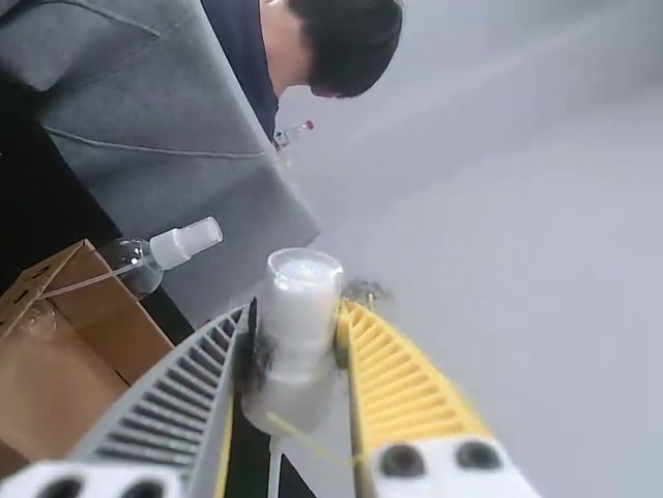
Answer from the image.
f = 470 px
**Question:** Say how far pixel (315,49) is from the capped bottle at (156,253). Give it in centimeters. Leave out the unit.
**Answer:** 47.8

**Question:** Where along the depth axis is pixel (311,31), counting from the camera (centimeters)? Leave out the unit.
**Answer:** 66.9

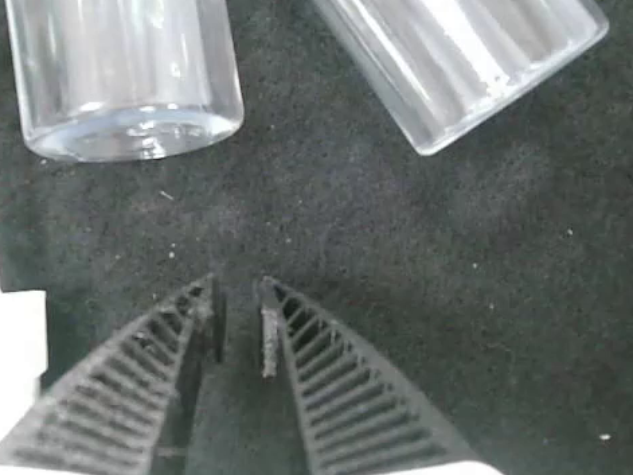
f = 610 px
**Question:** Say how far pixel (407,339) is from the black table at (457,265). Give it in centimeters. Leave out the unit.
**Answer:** 2.0

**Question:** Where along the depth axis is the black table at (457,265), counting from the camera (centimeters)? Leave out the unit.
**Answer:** 14.0

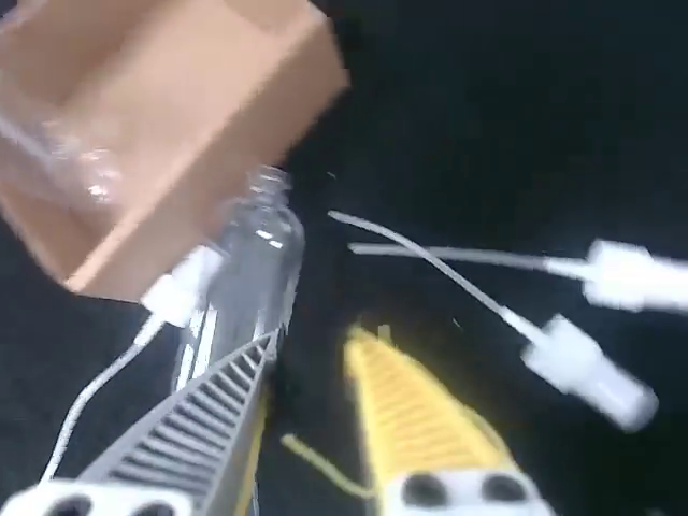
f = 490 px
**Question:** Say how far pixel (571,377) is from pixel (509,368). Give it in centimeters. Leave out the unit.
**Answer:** 2.4

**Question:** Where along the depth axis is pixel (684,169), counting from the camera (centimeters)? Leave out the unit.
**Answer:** 20.4

